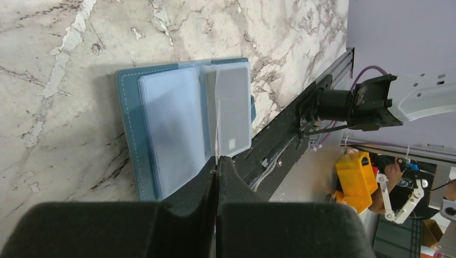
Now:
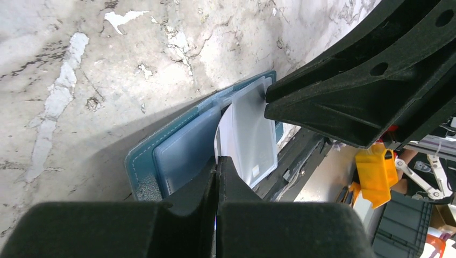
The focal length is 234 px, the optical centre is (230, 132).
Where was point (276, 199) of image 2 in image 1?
[255, 183]
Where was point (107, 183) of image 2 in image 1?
[104, 118]
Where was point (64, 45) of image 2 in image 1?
[79, 1]
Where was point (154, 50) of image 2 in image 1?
[143, 19]
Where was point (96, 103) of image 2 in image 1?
[99, 49]
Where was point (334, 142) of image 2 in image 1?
[310, 141]
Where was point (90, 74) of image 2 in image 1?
[96, 26]
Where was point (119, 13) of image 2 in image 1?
out of view
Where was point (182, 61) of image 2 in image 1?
[164, 32]
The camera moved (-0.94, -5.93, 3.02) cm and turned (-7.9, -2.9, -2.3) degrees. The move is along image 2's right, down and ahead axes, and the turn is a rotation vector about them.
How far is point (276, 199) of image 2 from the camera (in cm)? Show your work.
In image 1: (255, 183)
Lens distortion: small
With the camera's turn undone = (255, 183) rotated by (7.9, 2.9, 2.3) degrees = (265, 151)
Parallax in y = 151 − 199 = -48 px
Pixels from centre = 151 − 132 = 19 px
Depth = (focal length × move down − pixels from centre × move ahead) / parallax = (234 × (-5.93) − 19 × 3.02) / (-48) = (-1387.62 − 57.38) / (-48) = -1445 / (-48) = 30.1 cm
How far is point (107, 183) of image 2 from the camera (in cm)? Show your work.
In image 1: (104, 118)
Lens distortion: small
With the camera's turn undone = (104, 118) rotated by (7.9, 2.9, 2.3) degrees = (118, 81)
Parallax in y = 81 − 183 = -102 px
Pixels from centre = 81 − 132 = -51 px
Depth = (focal length × move down − pixels from centre × move ahead) / parallax = (234 × (-5.93) − (-51) × 3.02) / (-102) = (-1387.62 − (-154.02)) / (-102) = -1233.6 / (-102) = 12.1 cm
